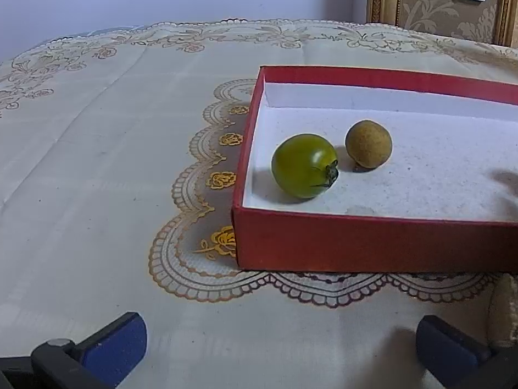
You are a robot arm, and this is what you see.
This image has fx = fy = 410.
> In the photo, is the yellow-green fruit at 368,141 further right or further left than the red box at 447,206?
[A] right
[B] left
B
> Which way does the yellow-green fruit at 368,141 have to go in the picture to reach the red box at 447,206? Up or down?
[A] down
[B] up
A
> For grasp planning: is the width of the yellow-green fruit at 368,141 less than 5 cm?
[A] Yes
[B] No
A
